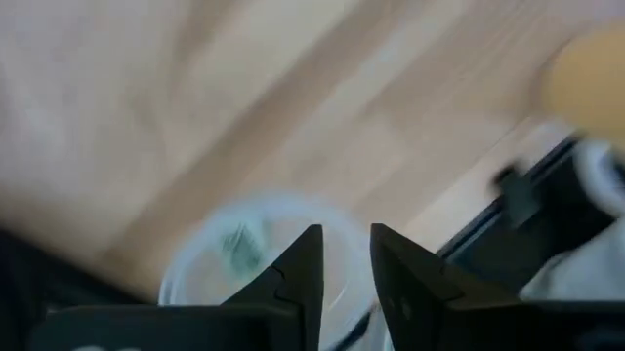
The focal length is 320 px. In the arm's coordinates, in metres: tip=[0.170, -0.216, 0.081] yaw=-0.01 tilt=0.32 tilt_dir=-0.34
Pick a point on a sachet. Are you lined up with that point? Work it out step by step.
Sachet: pixel (234, 247)
Spot straight below the gripper: (288, 150)
Offset right in the picture ~ -0.036 m
Offset up in the picture ~ -0.060 m
Picture right, in the arm's axes = (cos(yaw), sin(yaw)) = (cos(-0.01), sin(-0.01)) = (1.000, -0.010)
Picture up, in the arm's axes = (-sin(yaw), cos(yaw)) = (0.010, 1.000)
Move = offset right * picture right + offset up * picture up = -0.036 * (1.000, -0.010) + (-0.060) * (0.010, 1.000) = (-0.037, -0.060) m
New position = tip + move = (0.170, -0.216) + (-0.037, -0.060) = (0.133, -0.276) m
Length of the move = sqrt((-0.037)**2 + (-0.060)**2) = 0.070 m
Lined up (within 0.02 m)? 0.070 >= 0.02, so no
